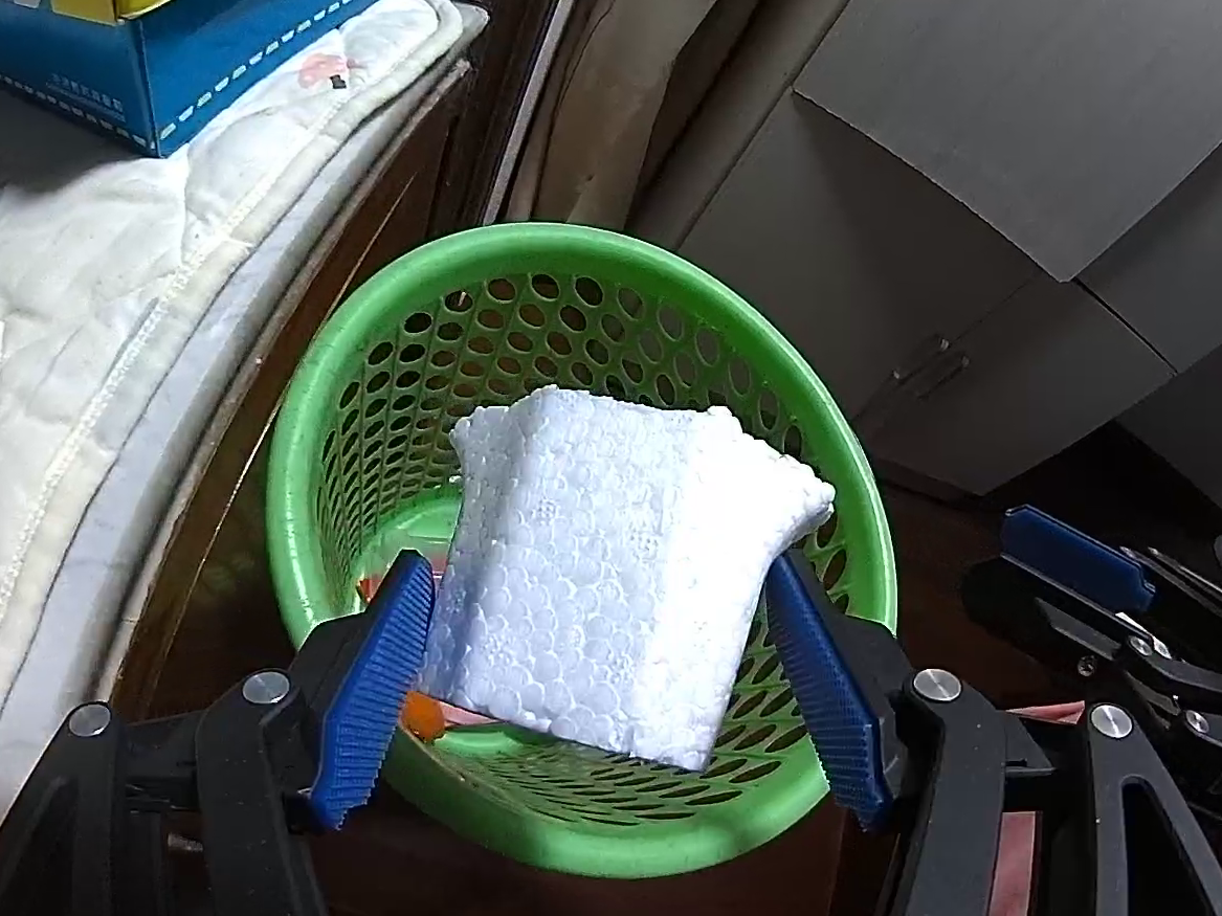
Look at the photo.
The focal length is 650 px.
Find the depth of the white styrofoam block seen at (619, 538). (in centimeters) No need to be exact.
11 centimeters
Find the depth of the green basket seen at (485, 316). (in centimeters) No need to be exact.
30 centimeters
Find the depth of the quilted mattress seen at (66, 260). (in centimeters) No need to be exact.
13 centimeters
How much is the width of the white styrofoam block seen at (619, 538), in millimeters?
56 millimeters
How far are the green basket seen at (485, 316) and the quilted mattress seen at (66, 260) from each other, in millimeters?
194 millimeters
